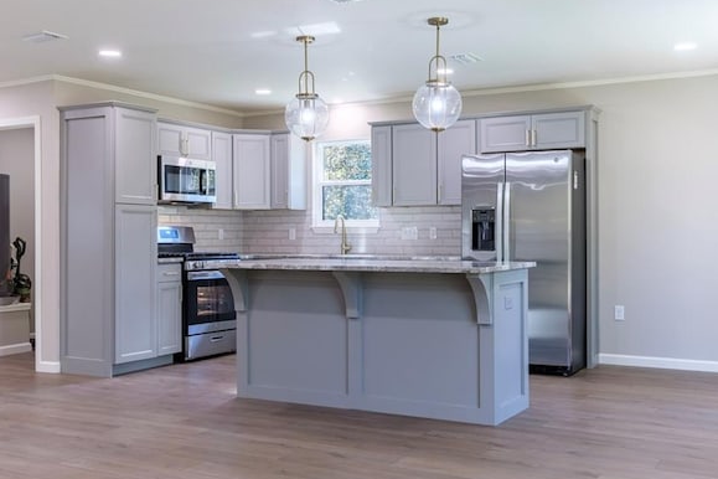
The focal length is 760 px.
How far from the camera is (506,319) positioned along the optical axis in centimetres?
460

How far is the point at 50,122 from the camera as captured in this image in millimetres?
6430

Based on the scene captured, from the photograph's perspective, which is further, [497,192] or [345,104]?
[345,104]

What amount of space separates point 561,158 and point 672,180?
41.2 inches

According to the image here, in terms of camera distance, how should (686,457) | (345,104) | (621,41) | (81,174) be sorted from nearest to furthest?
(686,457)
(621,41)
(81,174)
(345,104)

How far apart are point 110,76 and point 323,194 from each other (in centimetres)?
253

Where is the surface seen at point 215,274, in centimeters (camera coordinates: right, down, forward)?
(-136, 33, 717)

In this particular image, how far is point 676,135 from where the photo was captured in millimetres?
6327

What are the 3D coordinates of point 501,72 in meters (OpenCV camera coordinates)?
(1.20, -1.40, 6.34)

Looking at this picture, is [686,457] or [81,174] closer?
[686,457]

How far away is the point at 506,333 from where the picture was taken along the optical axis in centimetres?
460

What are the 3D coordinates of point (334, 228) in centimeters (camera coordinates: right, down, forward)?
(-26, -11, 789)

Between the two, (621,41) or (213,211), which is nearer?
(621,41)

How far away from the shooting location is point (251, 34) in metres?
5.13

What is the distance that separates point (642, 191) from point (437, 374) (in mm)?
2985

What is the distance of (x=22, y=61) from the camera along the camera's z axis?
19.4 feet

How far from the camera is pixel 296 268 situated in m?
4.67

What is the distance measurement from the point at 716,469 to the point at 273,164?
5.41 metres

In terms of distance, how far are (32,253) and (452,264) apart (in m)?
6.04

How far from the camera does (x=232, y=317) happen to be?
737 cm

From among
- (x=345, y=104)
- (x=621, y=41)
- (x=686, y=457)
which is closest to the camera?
(x=686, y=457)

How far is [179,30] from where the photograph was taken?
5034mm

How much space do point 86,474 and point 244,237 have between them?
503 cm
